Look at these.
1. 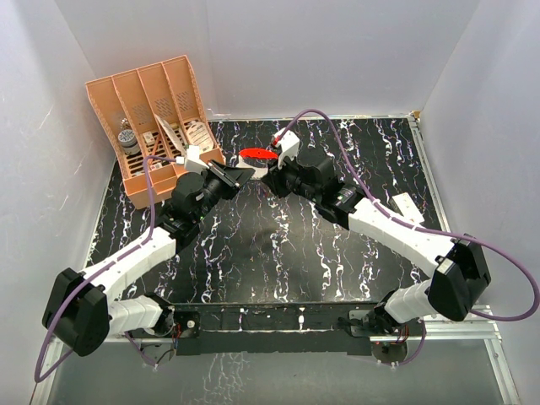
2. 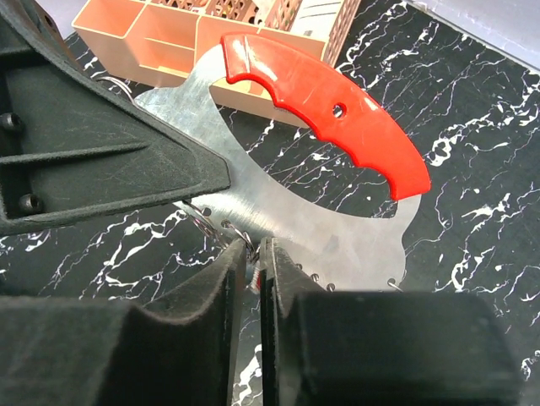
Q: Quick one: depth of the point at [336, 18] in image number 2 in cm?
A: ~38.7 centimeters
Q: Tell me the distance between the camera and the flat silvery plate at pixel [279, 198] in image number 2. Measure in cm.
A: ~14.7 centimeters
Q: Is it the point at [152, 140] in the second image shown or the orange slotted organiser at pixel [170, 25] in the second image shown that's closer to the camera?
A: the point at [152, 140] in the second image shown
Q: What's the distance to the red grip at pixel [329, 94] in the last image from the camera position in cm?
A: ~14.3 centimeters
